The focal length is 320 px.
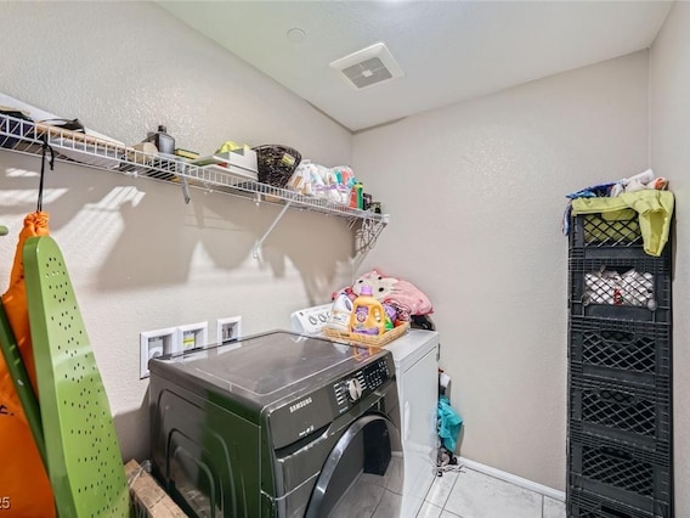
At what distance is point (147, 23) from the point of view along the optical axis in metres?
1.28

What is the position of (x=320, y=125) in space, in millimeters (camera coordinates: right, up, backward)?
(-185, 962, -2288)

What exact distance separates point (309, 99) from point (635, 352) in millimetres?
2273

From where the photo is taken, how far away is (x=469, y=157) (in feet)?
7.18

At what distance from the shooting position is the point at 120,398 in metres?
1.18

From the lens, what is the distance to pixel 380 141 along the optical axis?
2.54 m

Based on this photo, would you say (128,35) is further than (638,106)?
No

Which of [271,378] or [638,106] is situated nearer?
[271,378]

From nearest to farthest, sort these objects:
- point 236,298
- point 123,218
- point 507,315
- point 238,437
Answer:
point 238,437, point 123,218, point 236,298, point 507,315

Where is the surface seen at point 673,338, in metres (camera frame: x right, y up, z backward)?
(1.43, -0.35, -1.45)

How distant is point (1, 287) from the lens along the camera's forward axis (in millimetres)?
921

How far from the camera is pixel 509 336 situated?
2062 mm

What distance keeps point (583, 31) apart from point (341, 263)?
1888 mm

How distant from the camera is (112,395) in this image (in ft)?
3.80

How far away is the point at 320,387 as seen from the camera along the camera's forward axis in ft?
3.10

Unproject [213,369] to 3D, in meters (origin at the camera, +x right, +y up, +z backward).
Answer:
(-0.46, -0.38, -1.08)

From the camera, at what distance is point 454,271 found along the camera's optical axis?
2236 millimetres

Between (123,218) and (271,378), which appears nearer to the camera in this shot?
(271,378)

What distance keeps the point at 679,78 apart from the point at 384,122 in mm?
1593

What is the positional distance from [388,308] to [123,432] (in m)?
1.45

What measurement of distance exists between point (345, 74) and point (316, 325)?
4.90ft

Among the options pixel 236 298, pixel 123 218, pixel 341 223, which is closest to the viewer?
pixel 123 218

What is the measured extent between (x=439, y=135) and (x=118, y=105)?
1.92 m
